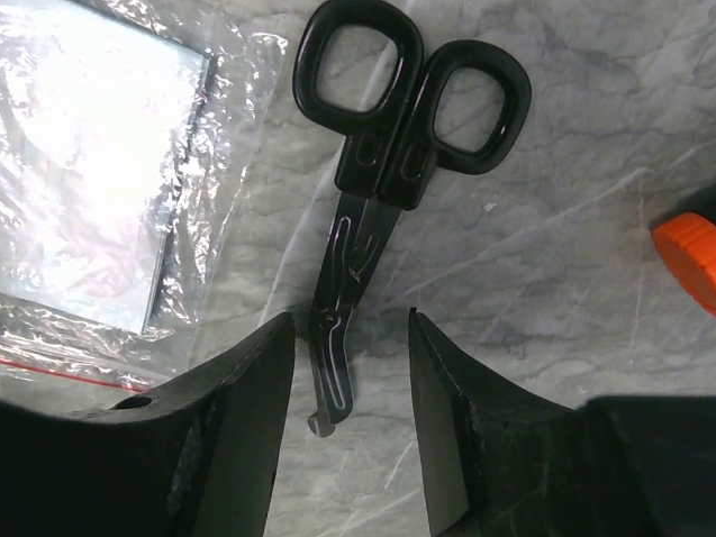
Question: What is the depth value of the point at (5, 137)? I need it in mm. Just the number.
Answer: 117

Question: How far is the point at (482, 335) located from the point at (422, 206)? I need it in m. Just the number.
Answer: 0.054

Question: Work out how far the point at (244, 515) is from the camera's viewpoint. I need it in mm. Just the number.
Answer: 90

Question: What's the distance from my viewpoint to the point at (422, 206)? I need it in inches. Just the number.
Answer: 5.2

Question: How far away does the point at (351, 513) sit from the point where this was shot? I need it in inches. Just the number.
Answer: 7.9

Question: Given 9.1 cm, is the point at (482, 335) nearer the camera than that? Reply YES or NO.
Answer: NO.

